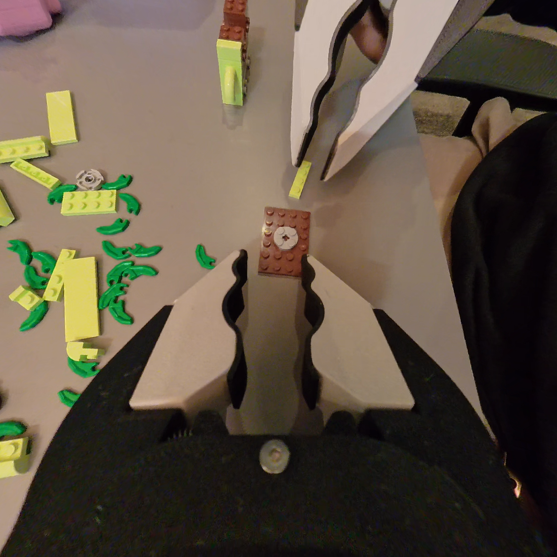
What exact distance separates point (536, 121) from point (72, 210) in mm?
375

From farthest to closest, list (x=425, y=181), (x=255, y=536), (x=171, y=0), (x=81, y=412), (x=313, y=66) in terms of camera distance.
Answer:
(x=171, y=0) → (x=425, y=181) → (x=313, y=66) → (x=81, y=412) → (x=255, y=536)

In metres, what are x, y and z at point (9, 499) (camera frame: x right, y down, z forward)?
(-0.126, 0.103, 0.120)

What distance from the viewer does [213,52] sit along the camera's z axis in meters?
0.227

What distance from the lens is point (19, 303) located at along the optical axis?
148 millimetres

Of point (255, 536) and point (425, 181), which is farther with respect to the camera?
point (425, 181)

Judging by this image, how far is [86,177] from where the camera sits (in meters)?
0.173

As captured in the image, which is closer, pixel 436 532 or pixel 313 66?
pixel 436 532

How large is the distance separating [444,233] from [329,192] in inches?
4.18

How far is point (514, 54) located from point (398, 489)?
0.454 metres

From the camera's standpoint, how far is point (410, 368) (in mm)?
72

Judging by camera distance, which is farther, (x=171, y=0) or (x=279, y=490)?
(x=171, y=0)

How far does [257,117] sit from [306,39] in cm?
8.2

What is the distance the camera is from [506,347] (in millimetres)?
159

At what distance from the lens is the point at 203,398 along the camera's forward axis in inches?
2.55

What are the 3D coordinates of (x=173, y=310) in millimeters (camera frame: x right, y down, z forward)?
(-37, 11, 92)

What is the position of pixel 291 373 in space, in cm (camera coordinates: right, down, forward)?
(0.8, 5.5, 14.9)

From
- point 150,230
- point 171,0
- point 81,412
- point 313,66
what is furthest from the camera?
point 171,0

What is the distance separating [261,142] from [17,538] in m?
0.219

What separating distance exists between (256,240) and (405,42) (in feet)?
0.411

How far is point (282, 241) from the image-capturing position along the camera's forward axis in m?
0.168

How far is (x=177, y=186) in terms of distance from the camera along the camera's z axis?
0.182m

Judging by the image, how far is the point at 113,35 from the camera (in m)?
0.223
